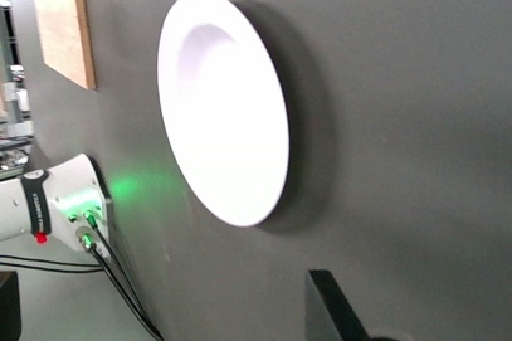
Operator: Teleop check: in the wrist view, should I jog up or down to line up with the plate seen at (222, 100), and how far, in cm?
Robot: 3.8 cm up
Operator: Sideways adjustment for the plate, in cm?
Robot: 5.0 cm right
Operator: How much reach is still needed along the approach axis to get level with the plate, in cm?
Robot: 32.2 cm
